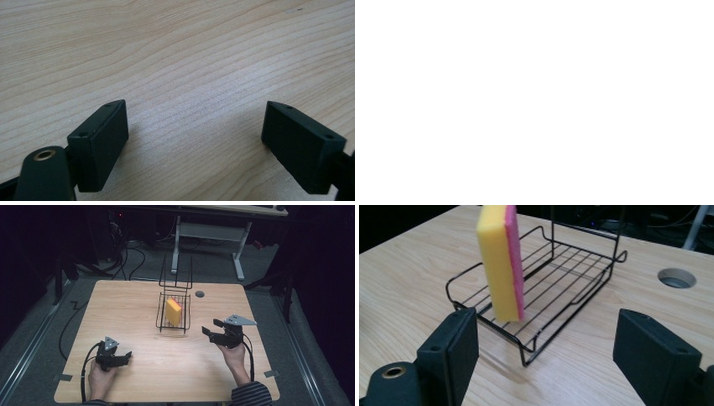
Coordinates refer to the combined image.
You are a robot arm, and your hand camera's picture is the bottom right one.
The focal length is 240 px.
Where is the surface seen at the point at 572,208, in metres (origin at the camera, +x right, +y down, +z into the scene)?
(0.234, -0.631, 1.619)

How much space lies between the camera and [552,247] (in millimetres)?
401

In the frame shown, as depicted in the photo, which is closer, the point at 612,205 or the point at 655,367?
the point at 655,367

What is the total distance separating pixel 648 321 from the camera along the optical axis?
8.9 cm

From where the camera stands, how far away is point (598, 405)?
0.223 m

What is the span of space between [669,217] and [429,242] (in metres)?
1.899

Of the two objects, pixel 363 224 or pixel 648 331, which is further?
pixel 363 224

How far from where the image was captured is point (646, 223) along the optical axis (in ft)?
4.886

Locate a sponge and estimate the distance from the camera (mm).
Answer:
[498, 255], 206 mm

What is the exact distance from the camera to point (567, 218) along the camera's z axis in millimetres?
1614

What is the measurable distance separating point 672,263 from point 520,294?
27.1 cm

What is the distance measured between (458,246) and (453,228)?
92 millimetres

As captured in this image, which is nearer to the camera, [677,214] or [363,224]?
[363,224]

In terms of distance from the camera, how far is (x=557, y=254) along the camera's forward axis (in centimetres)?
42.7

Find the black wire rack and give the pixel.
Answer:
(553,289)

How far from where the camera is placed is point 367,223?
60.5cm

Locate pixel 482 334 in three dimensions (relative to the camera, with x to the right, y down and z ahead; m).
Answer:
(-0.068, 0.036, 0.300)

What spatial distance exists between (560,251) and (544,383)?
10.28 inches

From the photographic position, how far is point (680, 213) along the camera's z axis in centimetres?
178.6
